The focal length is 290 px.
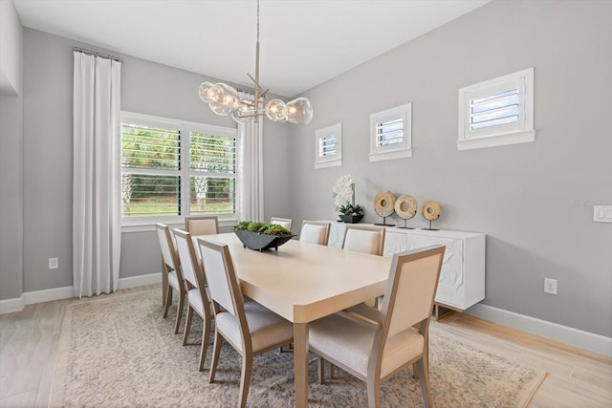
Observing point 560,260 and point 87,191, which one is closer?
point 560,260

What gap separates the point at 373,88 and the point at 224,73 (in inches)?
85.4

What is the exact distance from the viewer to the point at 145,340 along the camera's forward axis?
239cm

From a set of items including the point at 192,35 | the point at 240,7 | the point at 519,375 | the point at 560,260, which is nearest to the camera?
the point at 519,375

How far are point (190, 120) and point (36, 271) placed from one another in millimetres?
2567

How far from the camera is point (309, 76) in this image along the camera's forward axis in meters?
4.46

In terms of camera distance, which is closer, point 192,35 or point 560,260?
point 560,260

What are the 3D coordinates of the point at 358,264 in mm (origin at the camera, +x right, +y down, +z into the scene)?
(338, 391, 1905)

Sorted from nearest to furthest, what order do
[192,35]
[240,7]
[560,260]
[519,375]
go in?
[519,375] < [560,260] < [240,7] < [192,35]

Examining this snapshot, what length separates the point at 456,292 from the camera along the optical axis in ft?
8.54

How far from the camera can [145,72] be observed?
12.8 feet

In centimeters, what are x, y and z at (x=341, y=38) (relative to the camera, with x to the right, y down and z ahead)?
(41, -191, 339)

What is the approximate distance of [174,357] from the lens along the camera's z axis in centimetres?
213

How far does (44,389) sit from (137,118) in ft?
10.2

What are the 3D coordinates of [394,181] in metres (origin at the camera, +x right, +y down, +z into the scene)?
(1.08, -0.28, 3.60)

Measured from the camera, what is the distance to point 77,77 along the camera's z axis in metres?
3.39

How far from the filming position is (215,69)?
418 centimetres

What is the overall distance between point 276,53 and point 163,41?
1328 millimetres

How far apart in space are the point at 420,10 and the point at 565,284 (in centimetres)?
276

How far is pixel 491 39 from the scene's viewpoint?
2.74m

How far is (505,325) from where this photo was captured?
2.65 m

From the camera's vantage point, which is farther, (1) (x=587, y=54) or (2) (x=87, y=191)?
(2) (x=87, y=191)

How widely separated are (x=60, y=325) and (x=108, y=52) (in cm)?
314
